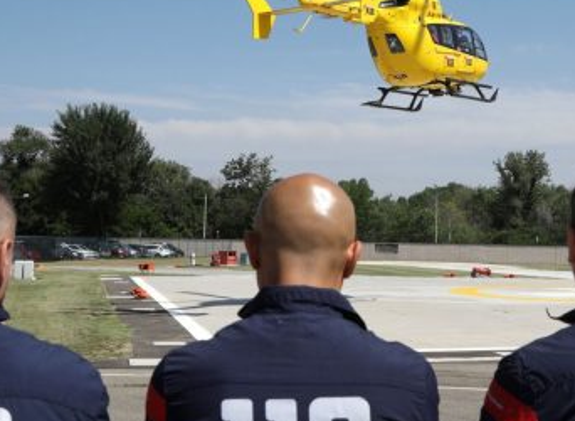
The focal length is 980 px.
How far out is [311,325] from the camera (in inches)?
99.8

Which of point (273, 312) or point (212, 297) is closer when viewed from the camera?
point (273, 312)

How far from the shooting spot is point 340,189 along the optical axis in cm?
270

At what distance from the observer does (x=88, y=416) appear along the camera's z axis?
261 cm

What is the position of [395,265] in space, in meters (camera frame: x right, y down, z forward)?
(7.18, 3.62, 64.50)

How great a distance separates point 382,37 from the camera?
30.2m

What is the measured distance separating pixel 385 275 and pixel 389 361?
45.9 m

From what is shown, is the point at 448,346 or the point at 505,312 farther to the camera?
the point at 505,312

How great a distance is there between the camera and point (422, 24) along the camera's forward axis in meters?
29.9

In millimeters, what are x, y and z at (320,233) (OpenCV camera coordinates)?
(90, 61, 2646)

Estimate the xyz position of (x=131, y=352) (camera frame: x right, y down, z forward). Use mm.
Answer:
(-2547, 2347, 16431)

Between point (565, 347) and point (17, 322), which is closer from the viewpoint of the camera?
point (565, 347)

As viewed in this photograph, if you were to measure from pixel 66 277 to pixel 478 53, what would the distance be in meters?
22.2

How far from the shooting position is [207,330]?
20413mm

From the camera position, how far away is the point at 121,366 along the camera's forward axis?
1472cm

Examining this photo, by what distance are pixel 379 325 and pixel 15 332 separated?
1965cm

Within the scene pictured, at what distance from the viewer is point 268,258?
2.69 metres

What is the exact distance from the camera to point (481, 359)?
16.2 meters

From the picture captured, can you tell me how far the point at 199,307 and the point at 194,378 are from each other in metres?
24.6

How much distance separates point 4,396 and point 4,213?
52 centimetres

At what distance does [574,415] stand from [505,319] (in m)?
22.2

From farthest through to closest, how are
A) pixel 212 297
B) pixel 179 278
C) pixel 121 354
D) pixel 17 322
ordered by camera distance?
1. pixel 179 278
2. pixel 212 297
3. pixel 17 322
4. pixel 121 354

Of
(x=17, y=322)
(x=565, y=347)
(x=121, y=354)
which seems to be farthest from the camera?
(x=17, y=322)
